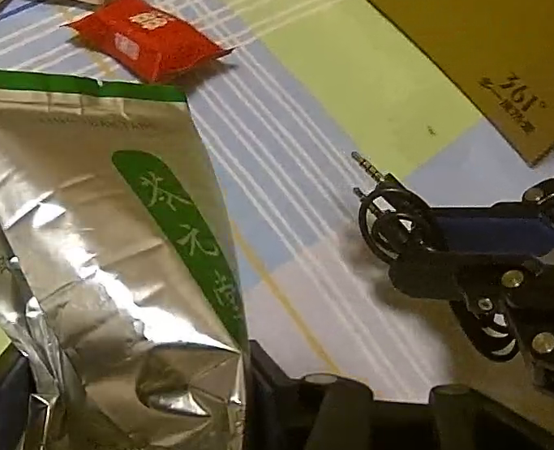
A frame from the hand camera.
the point at column 258, row 105 depth from viewpoint = 27.3 centimeters
range the point at column 258, row 105 to the point at column 470, row 316 = 13.4 centimeters
the point at column 158, row 26 z-depth = 24.9 centimeters
the point at column 470, row 316 camera distance = 20.7 centimeters
depth at the point at column 344, row 269 = 25.0 centimeters
measured depth of the point at column 92, row 126 = 14.2 centimeters
